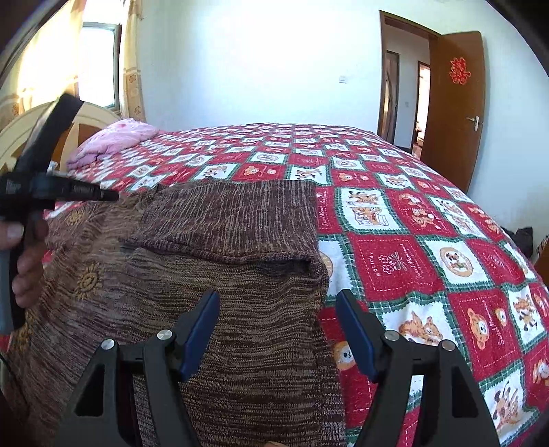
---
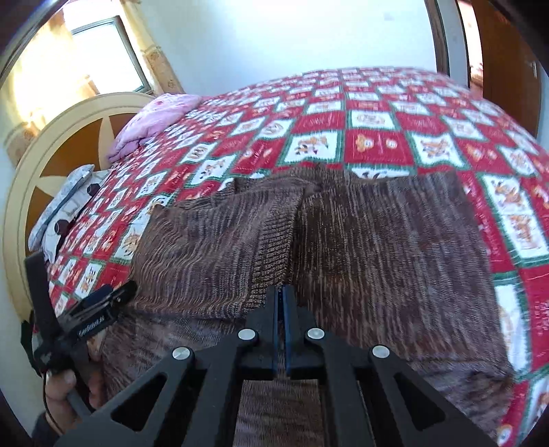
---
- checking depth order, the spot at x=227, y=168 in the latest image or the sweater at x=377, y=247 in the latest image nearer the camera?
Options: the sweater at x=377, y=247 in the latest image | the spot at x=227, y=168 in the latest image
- the sweater at x=377, y=247 in the latest image
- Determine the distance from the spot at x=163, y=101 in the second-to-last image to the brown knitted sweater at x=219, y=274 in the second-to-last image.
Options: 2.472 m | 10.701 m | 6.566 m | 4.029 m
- 2.472 m
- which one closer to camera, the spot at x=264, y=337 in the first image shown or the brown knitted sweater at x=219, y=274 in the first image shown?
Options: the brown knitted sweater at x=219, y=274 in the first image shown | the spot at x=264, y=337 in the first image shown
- the spot at x=264, y=337 in the first image shown
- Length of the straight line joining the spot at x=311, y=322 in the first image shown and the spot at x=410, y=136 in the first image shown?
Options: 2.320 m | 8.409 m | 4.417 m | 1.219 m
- 4.417 m
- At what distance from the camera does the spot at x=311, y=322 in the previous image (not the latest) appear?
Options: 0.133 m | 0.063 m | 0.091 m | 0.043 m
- 0.133 m
